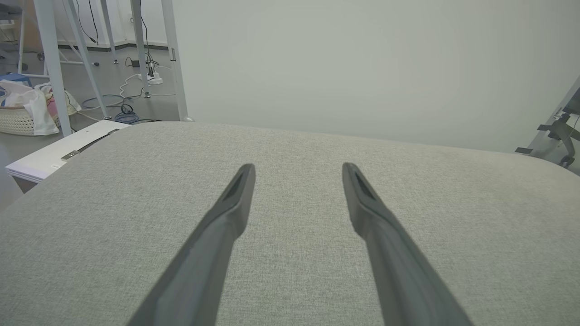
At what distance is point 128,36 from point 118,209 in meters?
3.10

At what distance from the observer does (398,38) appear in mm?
573

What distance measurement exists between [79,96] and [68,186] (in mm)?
1625

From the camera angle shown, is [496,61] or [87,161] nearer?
[87,161]

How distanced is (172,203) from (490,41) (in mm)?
822

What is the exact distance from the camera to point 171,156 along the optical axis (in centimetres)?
35.7

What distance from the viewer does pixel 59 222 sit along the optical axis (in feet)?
0.78

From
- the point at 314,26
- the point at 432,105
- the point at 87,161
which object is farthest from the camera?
the point at 432,105

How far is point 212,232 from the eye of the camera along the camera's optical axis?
0.227 feet

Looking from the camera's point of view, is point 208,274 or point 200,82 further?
point 200,82

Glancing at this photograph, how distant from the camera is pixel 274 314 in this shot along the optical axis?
189 mm

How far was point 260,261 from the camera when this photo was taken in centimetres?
22.4

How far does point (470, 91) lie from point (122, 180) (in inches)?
34.25

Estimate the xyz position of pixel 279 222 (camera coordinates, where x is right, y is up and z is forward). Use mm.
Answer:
(-12, -80, 263)

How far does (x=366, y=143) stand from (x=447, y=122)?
424 millimetres

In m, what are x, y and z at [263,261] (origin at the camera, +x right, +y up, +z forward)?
(-0.027, -0.109, 0.223)

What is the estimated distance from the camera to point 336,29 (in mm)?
569

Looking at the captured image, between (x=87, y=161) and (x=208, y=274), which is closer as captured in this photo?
(x=208, y=274)

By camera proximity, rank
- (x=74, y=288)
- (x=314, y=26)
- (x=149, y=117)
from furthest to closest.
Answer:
(x=149, y=117)
(x=314, y=26)
(x=74, y=288)

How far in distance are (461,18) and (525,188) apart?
0.44 m

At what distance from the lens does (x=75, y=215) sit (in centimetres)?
24.8

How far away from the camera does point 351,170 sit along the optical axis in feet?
0.32

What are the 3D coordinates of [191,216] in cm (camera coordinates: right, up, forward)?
(-11.6, -7.2, 25.9)
